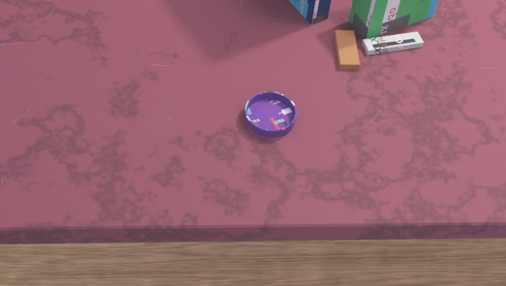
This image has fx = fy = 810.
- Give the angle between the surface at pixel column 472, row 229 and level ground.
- 90°
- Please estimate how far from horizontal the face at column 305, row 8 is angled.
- 90°
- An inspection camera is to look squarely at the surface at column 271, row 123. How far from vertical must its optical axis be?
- 0°
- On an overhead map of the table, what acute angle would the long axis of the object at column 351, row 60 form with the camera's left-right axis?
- 87°
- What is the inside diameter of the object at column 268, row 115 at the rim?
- 53 mm
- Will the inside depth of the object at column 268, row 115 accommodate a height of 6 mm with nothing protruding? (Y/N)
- Y
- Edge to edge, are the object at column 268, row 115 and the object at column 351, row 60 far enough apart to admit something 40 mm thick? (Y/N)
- Y
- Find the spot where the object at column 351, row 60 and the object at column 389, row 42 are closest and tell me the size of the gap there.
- 9 mm
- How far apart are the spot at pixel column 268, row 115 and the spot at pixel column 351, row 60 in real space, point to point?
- 129 mm
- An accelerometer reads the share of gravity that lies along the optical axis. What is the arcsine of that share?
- 51°
